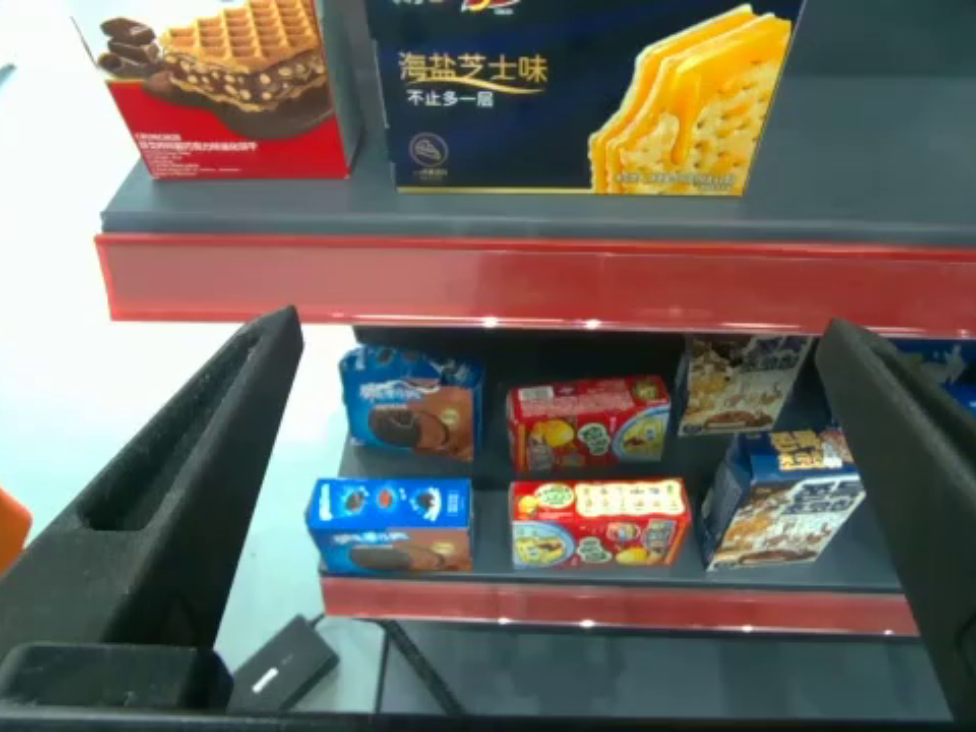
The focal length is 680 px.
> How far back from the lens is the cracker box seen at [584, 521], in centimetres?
The depth is 54.1 cm.
